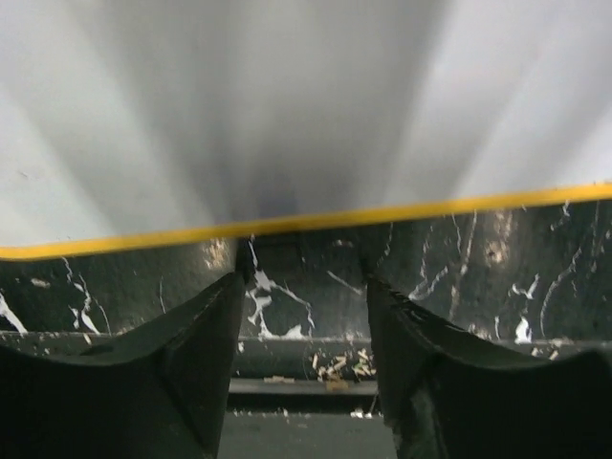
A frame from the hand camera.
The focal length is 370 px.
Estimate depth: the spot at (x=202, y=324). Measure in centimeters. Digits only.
9.3
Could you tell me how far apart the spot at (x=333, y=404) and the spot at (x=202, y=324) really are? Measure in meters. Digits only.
0.116
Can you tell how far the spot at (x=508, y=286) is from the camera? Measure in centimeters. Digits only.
15.4
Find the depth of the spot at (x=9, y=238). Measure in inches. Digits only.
4.6
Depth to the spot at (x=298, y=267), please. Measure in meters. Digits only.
0.152
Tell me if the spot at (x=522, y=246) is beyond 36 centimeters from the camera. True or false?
False
